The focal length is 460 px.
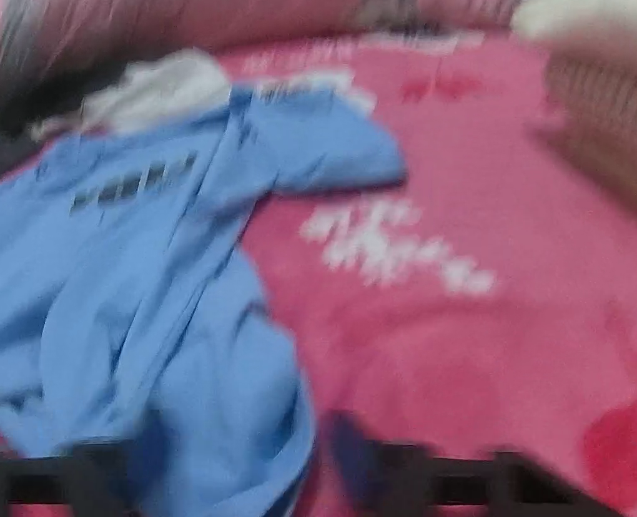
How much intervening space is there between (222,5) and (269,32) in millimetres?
95

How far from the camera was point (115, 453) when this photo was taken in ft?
0.267

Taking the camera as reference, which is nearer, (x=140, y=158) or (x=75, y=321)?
(x=75, y=321)

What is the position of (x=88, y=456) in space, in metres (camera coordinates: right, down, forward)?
(-0.044, 0.038, 0.077)

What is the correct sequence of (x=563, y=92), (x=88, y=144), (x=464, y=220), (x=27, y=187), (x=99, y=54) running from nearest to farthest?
(x=464, y=220) < (x=563, y=92) < (x=27, y=187) < (x=88, y=144) < (x=99, y=54)

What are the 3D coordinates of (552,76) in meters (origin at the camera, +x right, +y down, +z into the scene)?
(0.202, -0.157, 0.342)

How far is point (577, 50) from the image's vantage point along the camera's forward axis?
0.281 meters

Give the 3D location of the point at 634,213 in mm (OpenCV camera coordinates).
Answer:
(236, -40, 287)

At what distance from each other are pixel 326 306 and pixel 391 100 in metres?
0.351

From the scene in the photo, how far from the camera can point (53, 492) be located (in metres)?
0.070

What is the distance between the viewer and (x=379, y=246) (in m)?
0.266

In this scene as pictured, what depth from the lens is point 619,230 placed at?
0.270 meters

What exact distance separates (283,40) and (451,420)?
0.733 metres

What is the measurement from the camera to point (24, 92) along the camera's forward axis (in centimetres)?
65.0

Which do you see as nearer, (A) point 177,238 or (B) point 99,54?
(A) point 177,238

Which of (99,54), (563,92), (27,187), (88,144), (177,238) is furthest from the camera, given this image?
(99,54)

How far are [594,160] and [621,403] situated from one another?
0.814ft

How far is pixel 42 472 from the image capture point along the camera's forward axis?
0.069m

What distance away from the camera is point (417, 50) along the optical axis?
2.251ft

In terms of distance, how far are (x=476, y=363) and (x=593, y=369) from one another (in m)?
0.057

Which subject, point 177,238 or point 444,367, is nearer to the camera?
point 444,367

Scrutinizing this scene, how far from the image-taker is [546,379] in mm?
179

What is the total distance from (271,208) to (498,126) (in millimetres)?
260
